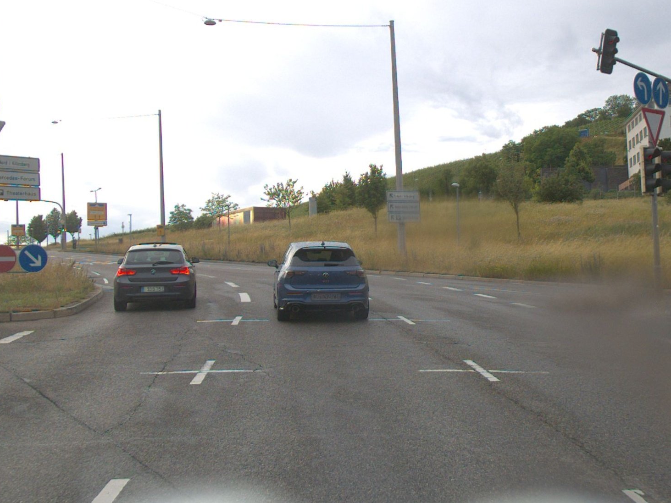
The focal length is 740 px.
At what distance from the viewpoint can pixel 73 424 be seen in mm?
6656

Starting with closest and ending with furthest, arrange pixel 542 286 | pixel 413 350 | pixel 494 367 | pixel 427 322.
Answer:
1. pixel 494 367
2. pixel 413 350
3. pixel 427 322
4. pixel 542 286

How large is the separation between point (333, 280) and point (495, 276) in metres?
16.2

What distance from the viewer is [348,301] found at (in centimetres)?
1314

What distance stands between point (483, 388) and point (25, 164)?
24206 millimetres

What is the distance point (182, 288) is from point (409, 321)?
5.07m

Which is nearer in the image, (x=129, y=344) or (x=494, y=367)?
(x=494, y=367)

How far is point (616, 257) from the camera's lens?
27043 millimetres

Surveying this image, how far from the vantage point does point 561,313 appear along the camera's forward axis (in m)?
14.7

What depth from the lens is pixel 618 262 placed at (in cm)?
2455

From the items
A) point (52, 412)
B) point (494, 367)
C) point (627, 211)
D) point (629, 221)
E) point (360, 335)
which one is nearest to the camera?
point (52, 412)

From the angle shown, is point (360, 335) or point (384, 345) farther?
point (360, 335)

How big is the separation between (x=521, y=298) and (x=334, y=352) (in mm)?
10542

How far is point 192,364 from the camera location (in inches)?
378

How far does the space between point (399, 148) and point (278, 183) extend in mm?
28999

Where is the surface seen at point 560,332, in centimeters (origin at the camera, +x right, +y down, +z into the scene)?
(372, 128, 1212)

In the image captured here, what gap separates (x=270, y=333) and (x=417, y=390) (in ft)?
16.8

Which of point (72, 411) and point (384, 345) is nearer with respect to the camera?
point (72, 411)

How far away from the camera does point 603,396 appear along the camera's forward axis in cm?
711

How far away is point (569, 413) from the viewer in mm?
6549

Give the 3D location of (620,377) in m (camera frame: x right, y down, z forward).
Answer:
(3.15, 1.32, 8.04)

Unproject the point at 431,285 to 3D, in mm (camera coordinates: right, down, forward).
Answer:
(3271, 1095, 25065)

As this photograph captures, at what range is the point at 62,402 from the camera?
7.55 m
